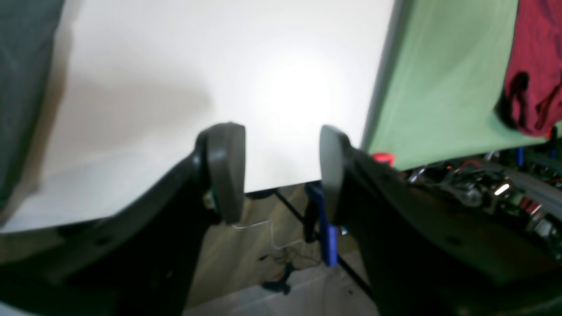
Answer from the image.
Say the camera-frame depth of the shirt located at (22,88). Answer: Maybe 10.5 centimetres.
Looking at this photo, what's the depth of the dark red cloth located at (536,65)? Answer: 31.8 centimetres.
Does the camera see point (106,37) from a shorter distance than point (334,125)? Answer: Yes
